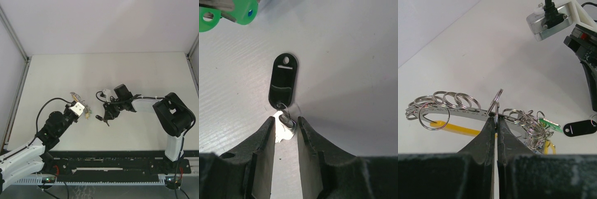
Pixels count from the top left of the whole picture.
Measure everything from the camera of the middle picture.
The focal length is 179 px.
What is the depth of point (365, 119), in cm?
13.1
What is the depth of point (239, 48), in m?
0.17
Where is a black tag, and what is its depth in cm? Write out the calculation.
Pixel: (283, 81)
Edges: (278, 110), (287, 53)
Apparent size = √((287 - 278)² + (110 - 53)²) = 58 px
True size ≈ 5.0 cm
Depth = focal length × true size / apparent size = 179 × 5.0 / 58 = 15.4 cm
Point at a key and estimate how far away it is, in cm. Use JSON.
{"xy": [285, 129], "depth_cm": 15.8}
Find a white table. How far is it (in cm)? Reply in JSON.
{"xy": [380, 83], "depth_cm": 12.5}
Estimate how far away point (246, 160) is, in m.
0.07
